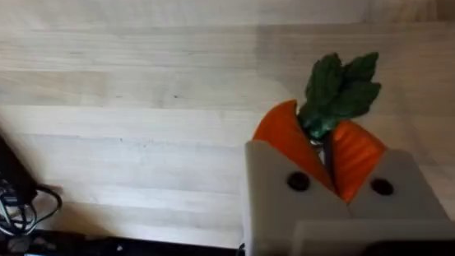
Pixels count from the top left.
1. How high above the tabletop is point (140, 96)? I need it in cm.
Roughly 0.0 cm.
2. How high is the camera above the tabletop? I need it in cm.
Roughly 25.8 cm.
